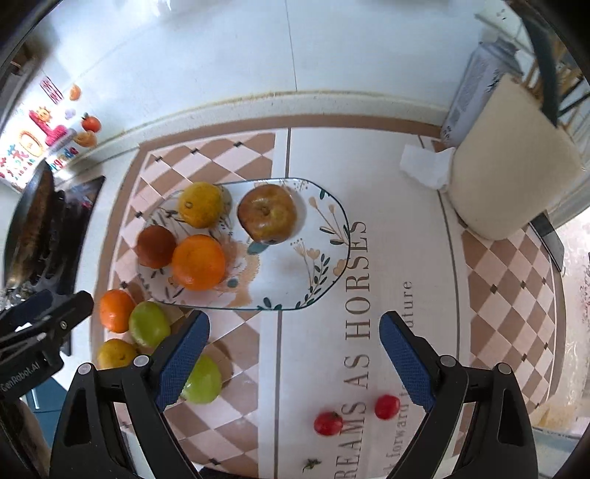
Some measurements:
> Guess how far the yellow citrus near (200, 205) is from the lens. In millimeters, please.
About 234 millimeters.
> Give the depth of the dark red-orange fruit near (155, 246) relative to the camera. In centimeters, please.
About 22.9 centimeters.
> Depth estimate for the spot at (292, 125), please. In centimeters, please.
About 33.4 centimeters.
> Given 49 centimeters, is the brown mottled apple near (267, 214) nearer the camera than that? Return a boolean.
True
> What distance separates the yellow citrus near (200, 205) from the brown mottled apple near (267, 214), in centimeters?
About 8.0 centimeters.
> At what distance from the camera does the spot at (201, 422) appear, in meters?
About 0.208 meters.
